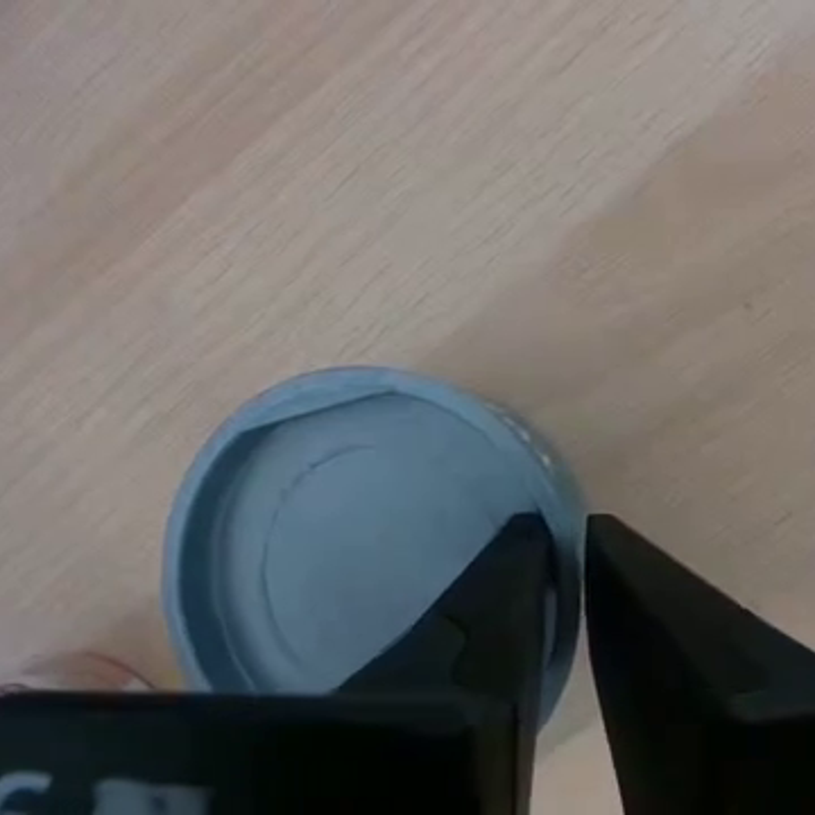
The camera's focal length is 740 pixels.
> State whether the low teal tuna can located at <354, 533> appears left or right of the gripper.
Left.
